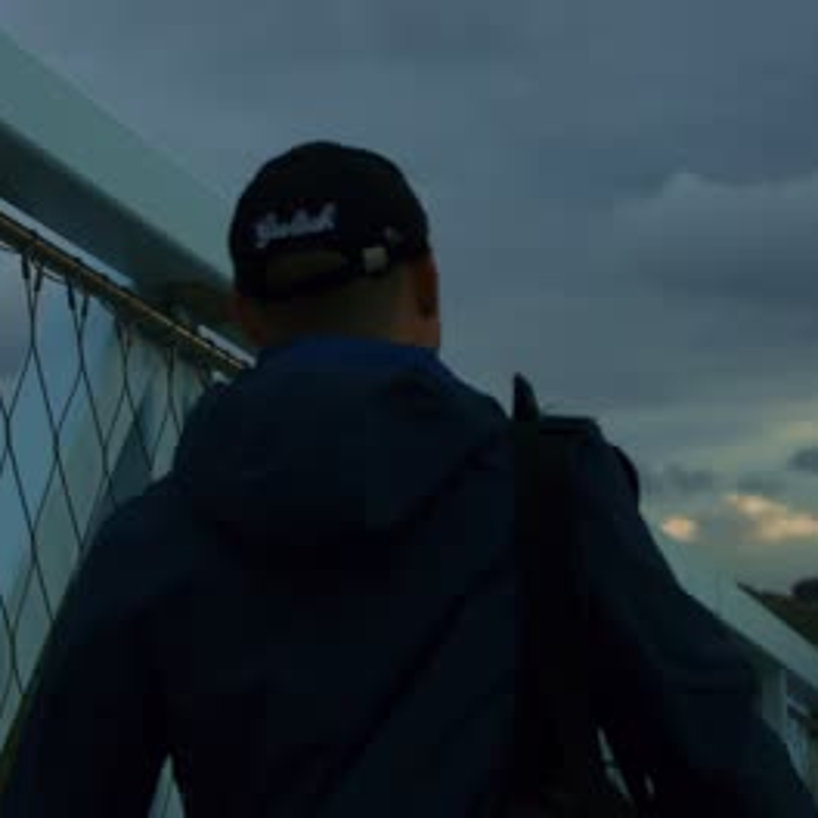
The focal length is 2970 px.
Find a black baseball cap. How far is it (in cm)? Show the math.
Pixel: (323, 218)
Edges: (227, 240), (416, 199)
Size in pixels = sqrt((416 - 227)^2 + (240 - 199)^2) = 193 px
True size ≈ 17.5 cm
Depth = focal length * true size / size in pixels = 2970 * 17.5 / 193 = 269.3 cm
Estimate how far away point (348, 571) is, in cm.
255.4
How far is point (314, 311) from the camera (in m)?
2.710
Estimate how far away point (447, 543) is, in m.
2.547
